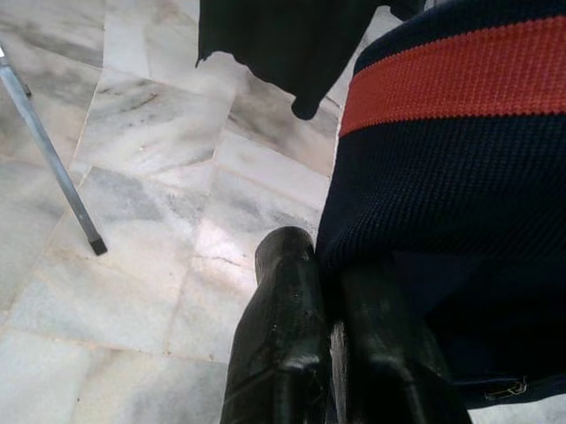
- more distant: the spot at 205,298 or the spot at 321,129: the spot at 321,129
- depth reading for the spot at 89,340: 0.636 m
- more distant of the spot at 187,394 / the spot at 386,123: the spot at 187,394
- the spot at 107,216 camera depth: 0.754 m
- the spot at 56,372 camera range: 0.603 m
